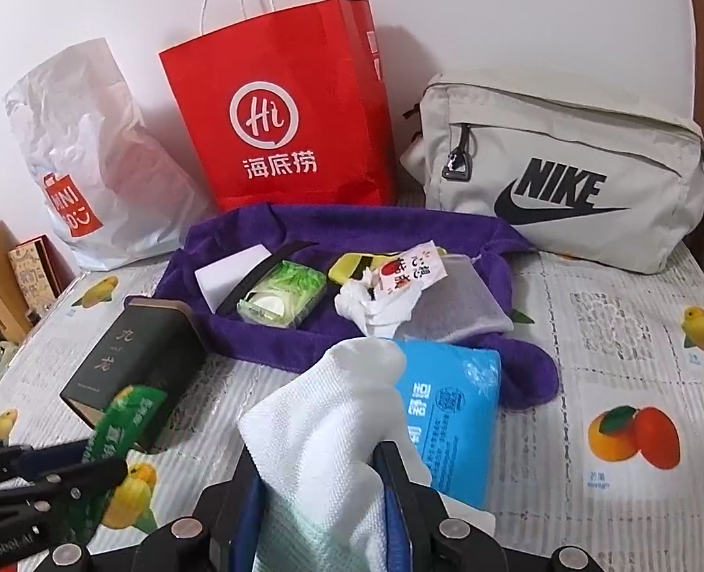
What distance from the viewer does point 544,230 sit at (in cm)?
38.4

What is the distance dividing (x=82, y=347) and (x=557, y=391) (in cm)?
50.0

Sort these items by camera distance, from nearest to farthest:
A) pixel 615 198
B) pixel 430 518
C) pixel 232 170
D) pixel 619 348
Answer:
pixel 430 518 → pixel 619 348 → pixel 615 198 → pixel 232 170

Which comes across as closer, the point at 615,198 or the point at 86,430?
the point at 86,430

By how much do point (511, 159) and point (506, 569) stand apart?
1.276 feet

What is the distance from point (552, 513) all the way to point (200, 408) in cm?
28.0

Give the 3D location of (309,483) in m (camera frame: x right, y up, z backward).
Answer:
(-0.010, -0.049, -0.091)

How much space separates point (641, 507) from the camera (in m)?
0.18

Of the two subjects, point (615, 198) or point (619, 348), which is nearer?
point (619, 348)

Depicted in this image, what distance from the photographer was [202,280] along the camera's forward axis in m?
0.39

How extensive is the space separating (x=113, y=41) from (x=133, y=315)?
49.3 cm

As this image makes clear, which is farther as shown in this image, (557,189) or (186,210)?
(186,210)

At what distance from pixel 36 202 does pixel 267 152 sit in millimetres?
642

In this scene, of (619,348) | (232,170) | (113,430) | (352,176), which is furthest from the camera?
(232,170)

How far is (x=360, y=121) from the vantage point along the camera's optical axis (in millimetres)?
407

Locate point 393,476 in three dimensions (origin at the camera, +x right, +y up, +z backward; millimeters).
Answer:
(11, -46, -90)

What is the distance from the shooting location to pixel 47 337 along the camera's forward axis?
0.44m

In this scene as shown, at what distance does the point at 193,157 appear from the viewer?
581 mm

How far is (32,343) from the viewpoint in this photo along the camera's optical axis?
0.43 metres

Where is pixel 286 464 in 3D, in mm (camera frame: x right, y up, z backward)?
(-17, -46, -96)

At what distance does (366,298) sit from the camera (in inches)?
12.81

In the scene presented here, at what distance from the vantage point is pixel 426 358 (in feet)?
0.78

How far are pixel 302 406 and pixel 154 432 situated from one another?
0.24 metres
